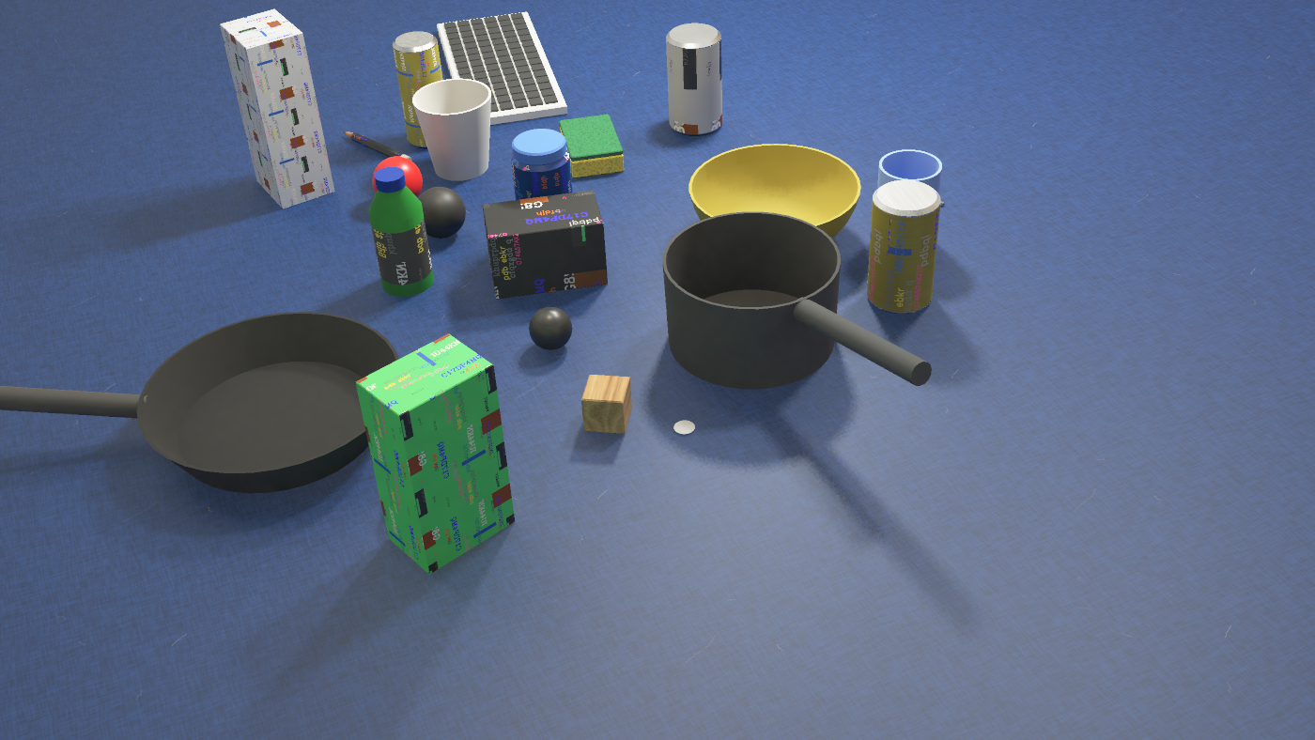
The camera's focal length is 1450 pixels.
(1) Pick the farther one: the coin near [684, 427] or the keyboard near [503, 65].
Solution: The keyboard
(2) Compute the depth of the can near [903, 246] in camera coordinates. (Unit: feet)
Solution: 4.6 ft
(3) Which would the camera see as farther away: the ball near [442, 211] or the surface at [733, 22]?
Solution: The surface at [733, 22]
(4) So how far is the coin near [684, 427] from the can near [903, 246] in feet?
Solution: 0.9 ft
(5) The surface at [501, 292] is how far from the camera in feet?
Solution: 5.0 ft
